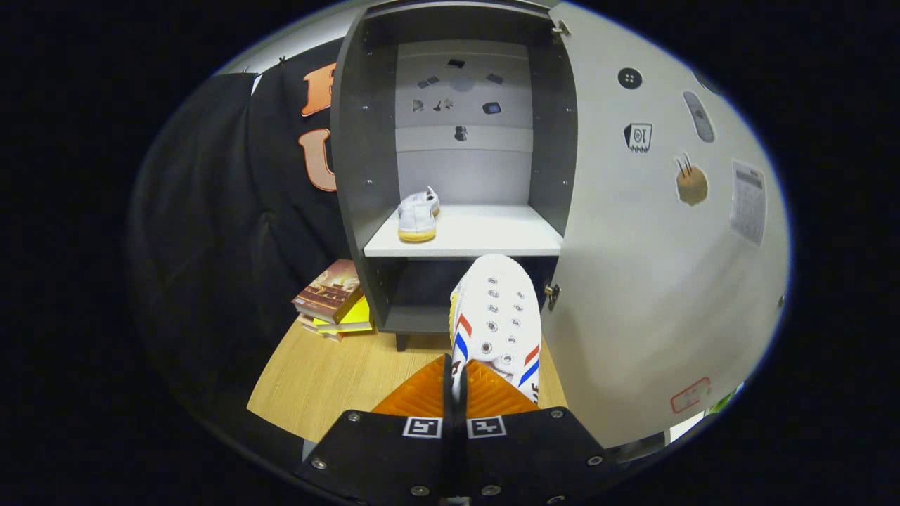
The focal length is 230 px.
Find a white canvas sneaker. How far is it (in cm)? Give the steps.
Pixel: (417, 227)
Endpoints: (399, 221), (434, 221)
Span in the image = 434 - 399 = 35 px
Physical span: about 5.4 cm
Distance from the camera = focal length * physical span / span in the image = 230 * 5.4 / 35 = 35.5 cm
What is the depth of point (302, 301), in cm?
47.9
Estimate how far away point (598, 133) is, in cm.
20.2
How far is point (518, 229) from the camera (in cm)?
40.3
